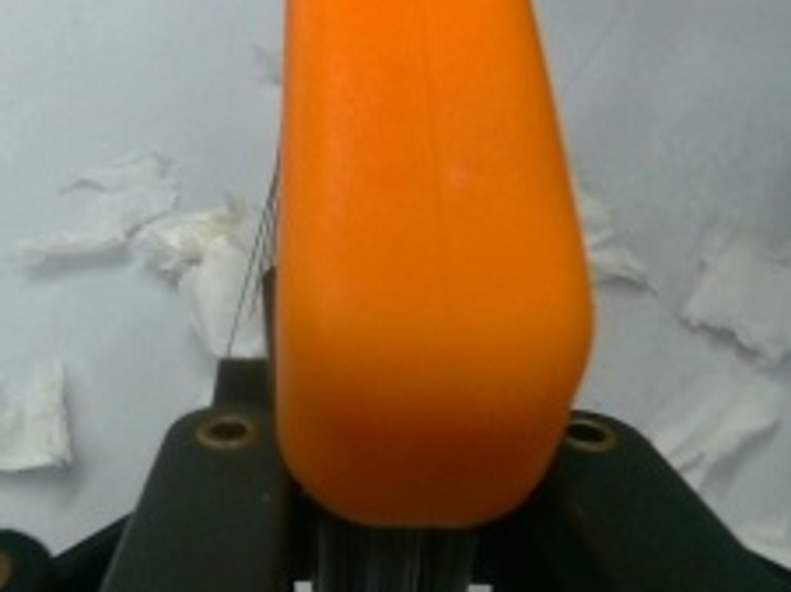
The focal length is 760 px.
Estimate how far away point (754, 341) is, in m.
0.225
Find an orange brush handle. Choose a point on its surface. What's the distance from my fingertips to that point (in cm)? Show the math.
Where the fingertips would meet: pixel (345, 359), depth: about 10.8 cm
Orange brush handle: pixel (432, 285), depth: about 6.1 cm
Ahead = object depth - fingertip depth = 6.1 - 10.8 = -4.7 cm
Right of the fingertips: about 0.5 cm
Down from the fingertips: about -0.4 cm
Distance = sqrt(ahead^2 + right^2 + down^2) = sqrt((-4.7)^2 + 0.5^2 + (-0.4)^2) = 4.7 cm
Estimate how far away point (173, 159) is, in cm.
28.9
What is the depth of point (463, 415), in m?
0.061
